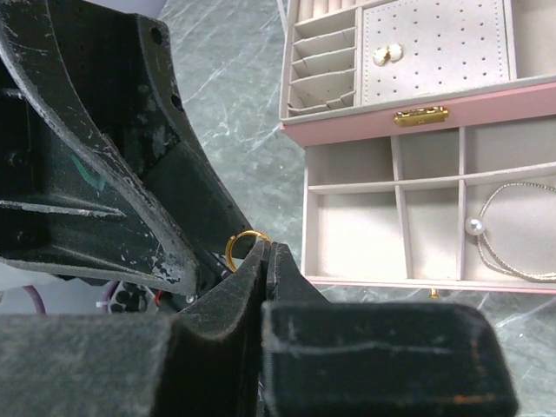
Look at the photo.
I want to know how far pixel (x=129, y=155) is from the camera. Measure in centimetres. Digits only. 17.9
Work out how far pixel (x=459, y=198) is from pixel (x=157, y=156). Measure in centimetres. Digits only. 22.1
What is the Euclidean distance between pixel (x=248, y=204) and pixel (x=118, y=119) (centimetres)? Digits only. 25.0
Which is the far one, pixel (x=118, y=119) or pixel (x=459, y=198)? pixel (x=459, y=198)
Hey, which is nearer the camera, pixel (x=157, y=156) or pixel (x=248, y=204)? pixel (x=157, y=156)
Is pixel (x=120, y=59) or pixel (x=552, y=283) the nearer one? pixel (x=120, y=59)
